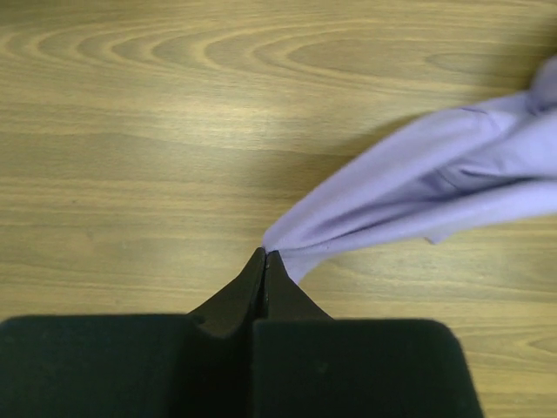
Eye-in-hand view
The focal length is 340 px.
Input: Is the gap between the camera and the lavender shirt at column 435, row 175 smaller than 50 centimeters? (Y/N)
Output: Y
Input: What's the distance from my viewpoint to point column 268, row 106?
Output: 23.9 centimeters
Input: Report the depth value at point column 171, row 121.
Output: 23.9 centimeters
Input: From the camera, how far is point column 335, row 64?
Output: 23.4 centimeters
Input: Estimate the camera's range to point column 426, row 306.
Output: 26.8 centimeters
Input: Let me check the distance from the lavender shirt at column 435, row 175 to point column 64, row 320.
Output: 25.7 centimeters
